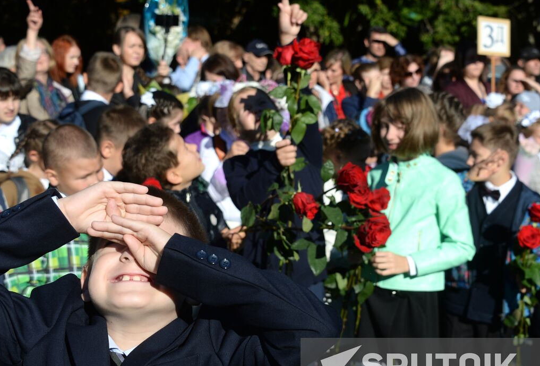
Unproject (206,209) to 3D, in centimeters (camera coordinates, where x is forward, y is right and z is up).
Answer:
(423, -35, -14)

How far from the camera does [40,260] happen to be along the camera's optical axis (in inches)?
147

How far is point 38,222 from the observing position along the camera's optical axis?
2123 millimetres

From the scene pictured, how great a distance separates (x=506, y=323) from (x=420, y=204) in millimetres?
855

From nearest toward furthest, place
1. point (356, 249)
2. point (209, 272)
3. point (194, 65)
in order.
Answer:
point (209, 272), point (356, 249), point (194, 65)

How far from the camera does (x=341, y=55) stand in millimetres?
8873

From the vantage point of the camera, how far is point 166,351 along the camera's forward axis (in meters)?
2.19

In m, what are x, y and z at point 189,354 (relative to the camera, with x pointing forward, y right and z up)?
(2.20, -0.23, -0.50)

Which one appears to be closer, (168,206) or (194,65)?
(168,206)

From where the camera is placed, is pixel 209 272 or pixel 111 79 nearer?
pixel 209 272

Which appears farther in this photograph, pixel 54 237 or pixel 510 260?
pixel 510 260

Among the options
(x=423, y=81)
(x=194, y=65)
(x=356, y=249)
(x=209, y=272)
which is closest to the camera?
(x=209, y=272)

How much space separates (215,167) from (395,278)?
1724mm

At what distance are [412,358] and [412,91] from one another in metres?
1.53

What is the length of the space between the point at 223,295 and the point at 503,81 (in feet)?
28.5

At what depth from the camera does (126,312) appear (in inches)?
85.0

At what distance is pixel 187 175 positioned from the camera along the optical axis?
13.9 feet

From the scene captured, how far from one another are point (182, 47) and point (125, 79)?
1.23m

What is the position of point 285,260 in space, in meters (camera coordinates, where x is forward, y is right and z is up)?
(3.74, 0.08, -0.38)

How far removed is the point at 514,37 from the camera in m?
19.1

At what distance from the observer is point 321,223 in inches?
147

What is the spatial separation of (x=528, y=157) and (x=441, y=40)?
931 cm

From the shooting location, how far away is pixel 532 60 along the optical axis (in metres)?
10.2
